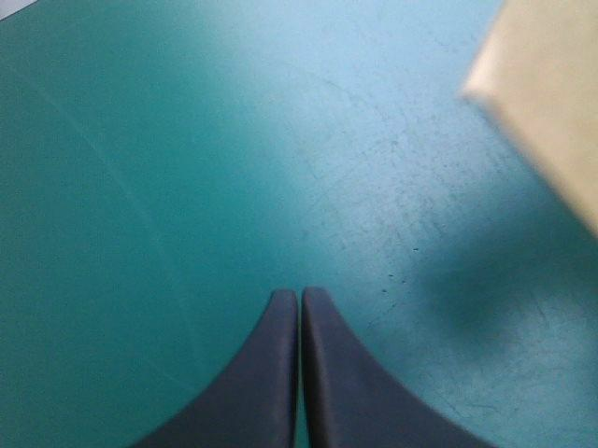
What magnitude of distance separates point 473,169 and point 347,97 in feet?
0.406

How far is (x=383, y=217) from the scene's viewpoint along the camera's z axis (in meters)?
0.383

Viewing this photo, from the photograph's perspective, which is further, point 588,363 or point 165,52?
point 165,52

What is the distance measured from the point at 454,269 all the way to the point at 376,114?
146mm

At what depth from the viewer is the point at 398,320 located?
0.363 metres

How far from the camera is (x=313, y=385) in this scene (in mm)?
86

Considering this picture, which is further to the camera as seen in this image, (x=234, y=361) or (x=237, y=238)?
(x=237, y=238)

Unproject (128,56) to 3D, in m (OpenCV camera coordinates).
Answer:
(-0.166, -0.144, 0.464)

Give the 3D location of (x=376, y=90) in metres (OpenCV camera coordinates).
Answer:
(0.071, -0.098, 0.409)

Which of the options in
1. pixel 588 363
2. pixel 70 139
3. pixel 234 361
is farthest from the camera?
pixel 70 139

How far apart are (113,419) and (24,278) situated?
0.497 ft

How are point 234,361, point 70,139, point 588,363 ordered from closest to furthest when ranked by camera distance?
point 234,361 → point 588,363 → point 70,139

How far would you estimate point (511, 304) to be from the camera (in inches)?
13.79

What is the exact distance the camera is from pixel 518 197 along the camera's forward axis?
36.8 centimetres

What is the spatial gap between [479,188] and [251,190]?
190mm

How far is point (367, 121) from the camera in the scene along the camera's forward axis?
1.322 feet

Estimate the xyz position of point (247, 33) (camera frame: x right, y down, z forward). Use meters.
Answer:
(-0.047, -0.161, 0.446)

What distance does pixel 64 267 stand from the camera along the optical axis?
1.374 ft

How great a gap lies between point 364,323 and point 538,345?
0.413 ft

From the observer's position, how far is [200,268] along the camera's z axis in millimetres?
397

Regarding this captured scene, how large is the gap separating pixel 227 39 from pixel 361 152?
0.174 metres

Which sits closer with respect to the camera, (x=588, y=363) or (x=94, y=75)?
(x=588, y=363)

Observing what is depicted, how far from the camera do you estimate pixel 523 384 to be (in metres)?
0.338
